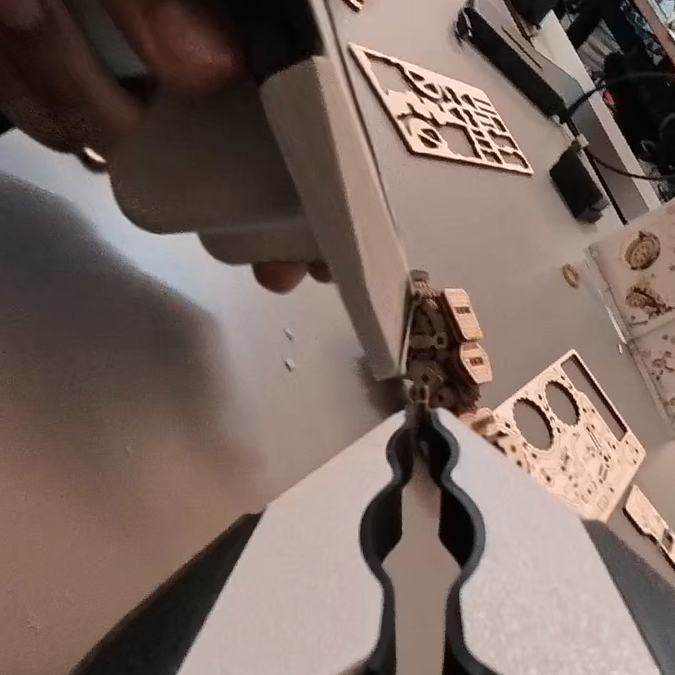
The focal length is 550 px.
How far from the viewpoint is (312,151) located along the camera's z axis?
12.6cm

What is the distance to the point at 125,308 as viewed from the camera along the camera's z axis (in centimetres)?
21.3

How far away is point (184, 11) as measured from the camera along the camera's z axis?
0.451 feet

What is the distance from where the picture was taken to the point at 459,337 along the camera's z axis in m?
0.228

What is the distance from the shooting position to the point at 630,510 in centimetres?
29.7

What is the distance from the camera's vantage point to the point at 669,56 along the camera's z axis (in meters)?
1.779

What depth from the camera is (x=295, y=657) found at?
0.211 feet

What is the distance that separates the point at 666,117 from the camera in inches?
71.34

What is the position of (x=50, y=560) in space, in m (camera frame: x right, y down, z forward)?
(-0.076, 0.063, 0.151)

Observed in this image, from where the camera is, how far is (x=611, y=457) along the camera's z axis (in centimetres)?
32.0

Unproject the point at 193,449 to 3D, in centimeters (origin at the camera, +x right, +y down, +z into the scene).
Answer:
(-4.7, 4.1, 19.1)
